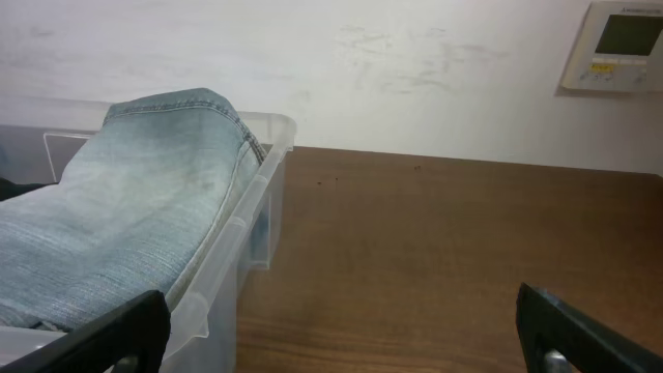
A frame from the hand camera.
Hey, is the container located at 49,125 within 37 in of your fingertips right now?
yes
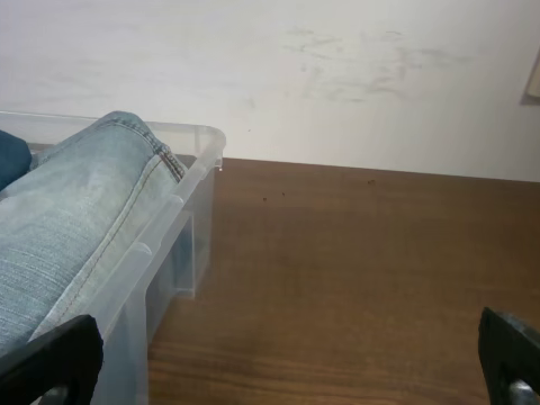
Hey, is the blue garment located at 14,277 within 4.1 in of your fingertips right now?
no
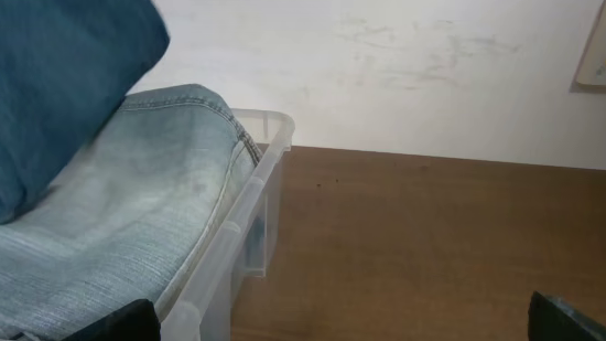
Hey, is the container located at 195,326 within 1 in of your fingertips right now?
no
